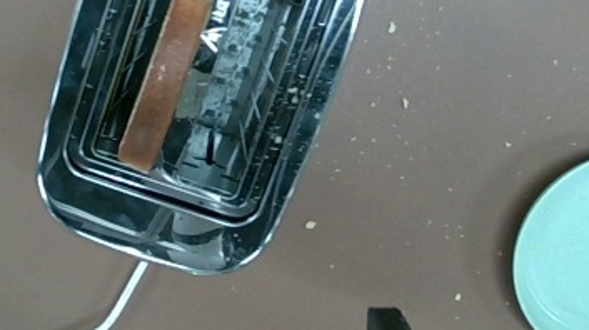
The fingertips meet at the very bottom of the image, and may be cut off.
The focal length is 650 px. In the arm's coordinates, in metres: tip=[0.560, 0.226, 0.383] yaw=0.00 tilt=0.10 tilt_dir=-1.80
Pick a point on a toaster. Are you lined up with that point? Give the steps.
Toaster: pixel (214, 87)
Spot straight below the gripper: (210, 112)
Error right in the picture ≈ 0.003 m
Error up in the picture ≈ 0.014 m
Picture right, in the arm's axes = (cos(yaw), sin(yaw)) = (cos(0.00), sin(0.00)) = (1.000, 0.000)
Picture up, in the arm's axes = (-sin(yaw), cos(yaw)) = (0.000, 1.000)
Move = error right × picture right + error up × picture up = 0.003 × (1.000, 0.000) + 0.014 × (0.000, 1.000) = (0.003, 0.014) m
Target = tip + move = (0.560, 0.226) + (0.003, 0.014) = (0.563, 0.240) m
Distance to move = √(0.003² + 0.014²) = 0.014 m
Lined up (within 0.02 m)? 0.014 < 0.02, so yes
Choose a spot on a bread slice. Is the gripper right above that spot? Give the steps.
Bread slice: pixel (164, 70)
Spot straight below the gripper: (210, 112)
Error right in the picture ≈ -0.019 m
Error up in the picture ≈ 0.036 m
Picture right, in the arm's axes = (cos(yaw), sin(yaw)) = (cos(0.00), sin(0.00)) = (1.000, 0.000)
Picture up, in the arm's axes = (-sin(yaw), cos(yaw)) = (0.000, 1.000)
Move = error right × picture right + error up × picture up = -0.019 × (1.000, 0.000) + 0.036 × (0.000, 1.000) = (-0.019, 0.036) m
Target = tip + move = (0.560, 0.226) + (-0.019, 0.036) = (0.541, 0.262) m
Distance to move = √((-0.019)² + 0.036²) = 0.041 m
Lined up (within 0.02 m)? 0.041 ≥ 0.02, so no
